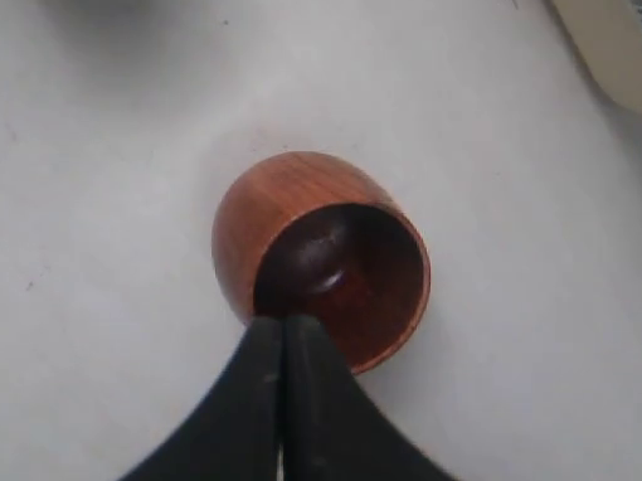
So is the wooden cup near (322, 252) further from the camera than 59 cm, would you say?
Answer:
no
